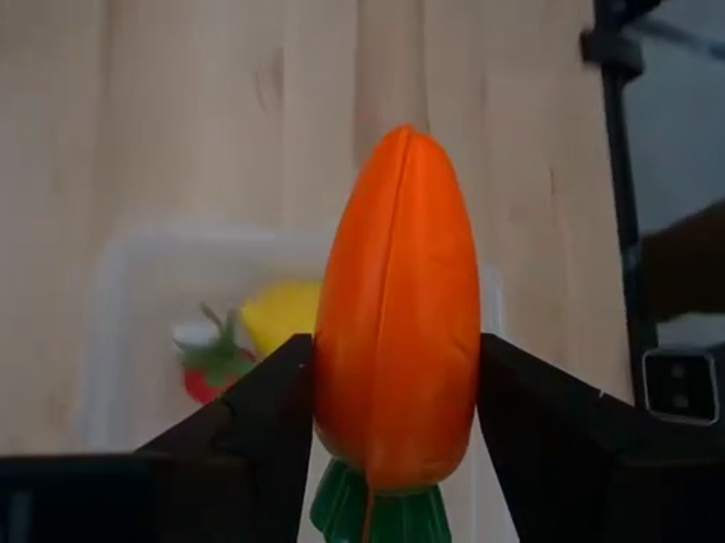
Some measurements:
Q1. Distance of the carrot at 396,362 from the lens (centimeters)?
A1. About 9.1 centimeters.

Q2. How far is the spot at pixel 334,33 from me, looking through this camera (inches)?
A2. About 11.5 inches.

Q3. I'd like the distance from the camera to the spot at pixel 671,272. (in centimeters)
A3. About 35.1 centimeters.

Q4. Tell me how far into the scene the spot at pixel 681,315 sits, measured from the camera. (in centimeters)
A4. About 34.6 centimeters.

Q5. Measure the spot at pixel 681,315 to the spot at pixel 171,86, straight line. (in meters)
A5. About 0.361 meters.

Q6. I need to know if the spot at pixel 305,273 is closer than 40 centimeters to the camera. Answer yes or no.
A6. Yes.

